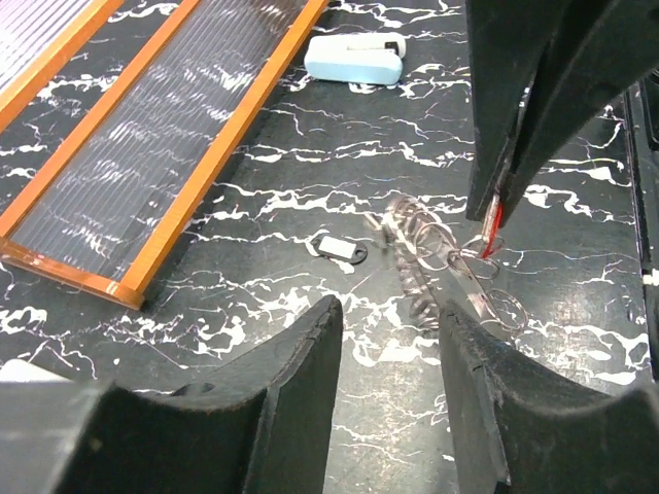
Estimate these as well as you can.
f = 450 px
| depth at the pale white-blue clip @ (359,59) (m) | 0.461 |
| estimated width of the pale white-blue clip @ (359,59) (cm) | 5.2 |
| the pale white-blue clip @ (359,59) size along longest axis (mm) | 103 |
